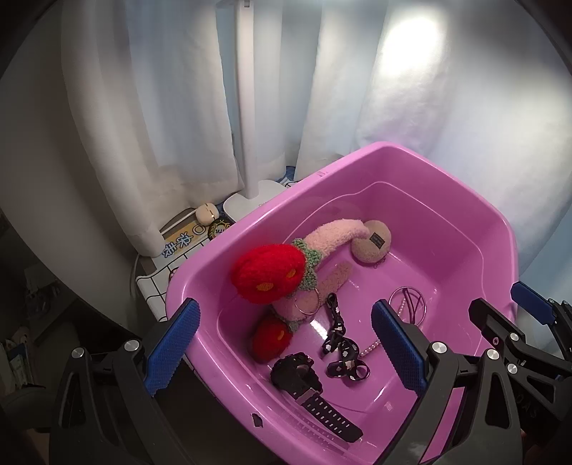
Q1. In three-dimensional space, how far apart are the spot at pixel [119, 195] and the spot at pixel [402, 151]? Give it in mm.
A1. 415 millimetres

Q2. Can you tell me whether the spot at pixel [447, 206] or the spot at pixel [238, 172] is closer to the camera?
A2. the spot at pixel [447, 206]

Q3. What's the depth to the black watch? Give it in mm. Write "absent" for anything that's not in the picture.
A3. 188 millimetres

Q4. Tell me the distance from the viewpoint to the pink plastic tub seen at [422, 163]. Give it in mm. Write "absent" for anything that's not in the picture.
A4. 258 millimetres

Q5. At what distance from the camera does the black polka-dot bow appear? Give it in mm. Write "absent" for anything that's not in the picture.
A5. 267 millimetres

